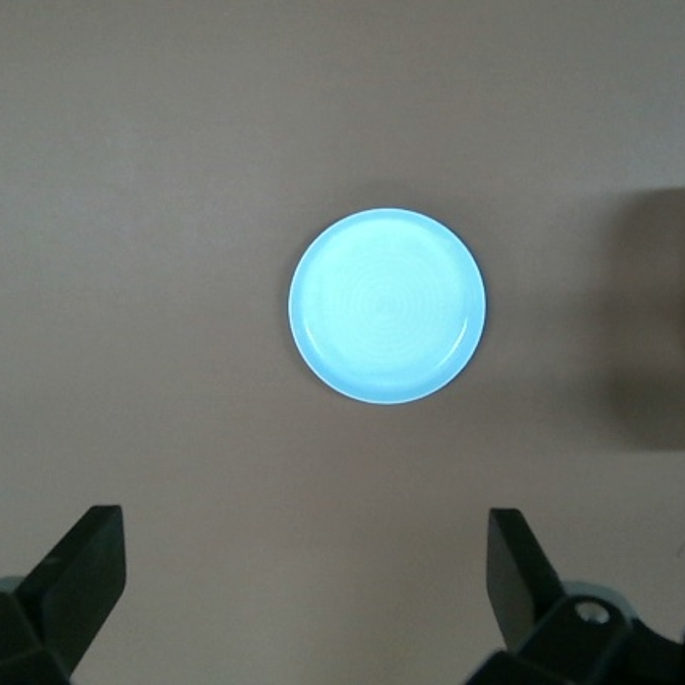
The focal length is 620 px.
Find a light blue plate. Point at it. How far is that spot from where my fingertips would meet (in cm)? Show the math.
Where the fingertips would meet: pixel (305, 542), depth ≈ 16.4 cm
Light blue plate: pixel (387, 290), depth ≈ 59.6 cm
Forward = object depth - fingertip depth = 59.6 - 16.4 = 43.2 cm
Right of the fingertips ≈ 5.2 cm
Down from the fingertips ≈ -8.0 cm
Distance = sqrt(forward^2 + right^2 + down^2) = sqrt(43.2^2 + 5.2^2 + (-8.0)^2) = 44.2 cm
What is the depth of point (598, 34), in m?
0.578
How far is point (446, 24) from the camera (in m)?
0.579
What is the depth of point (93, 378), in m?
0.616
